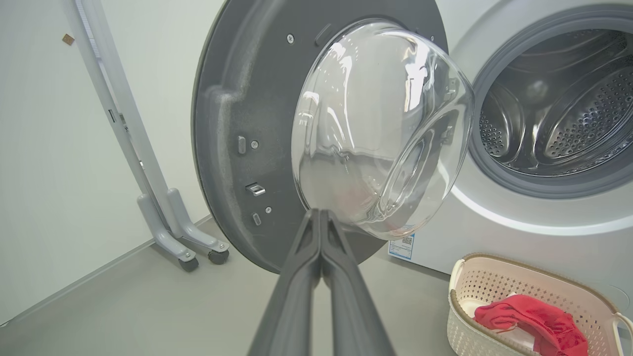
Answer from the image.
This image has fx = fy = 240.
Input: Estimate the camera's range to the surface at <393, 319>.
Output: 56.2 cm
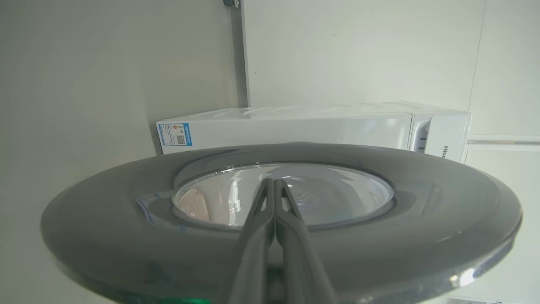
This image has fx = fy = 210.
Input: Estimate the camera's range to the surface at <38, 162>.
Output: 35.3 cm
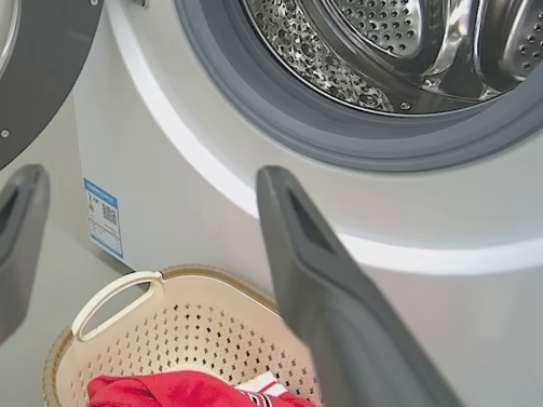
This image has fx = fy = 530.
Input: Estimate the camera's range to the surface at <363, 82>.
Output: 76.0 cm
